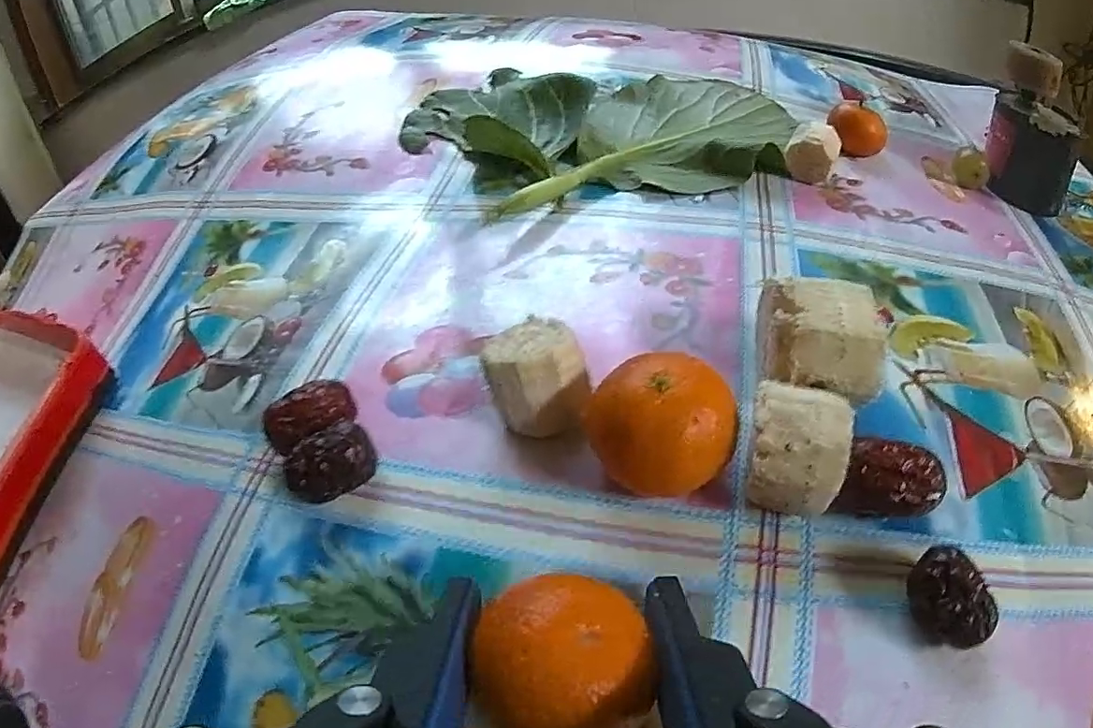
| real distance the dark fruit @ (952, 604) to the small orange @ (661, 419) | 7.8 cm |
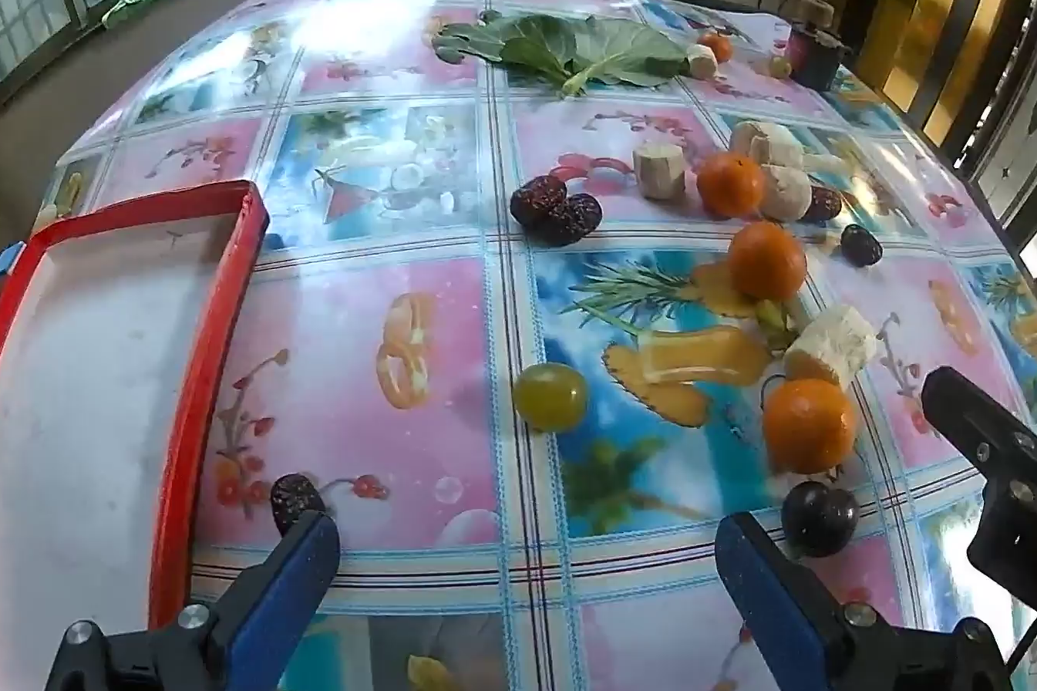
| real distance the green grape @ (552, 392) to the dark fruit @ (860, 246) | 19.0 cm |
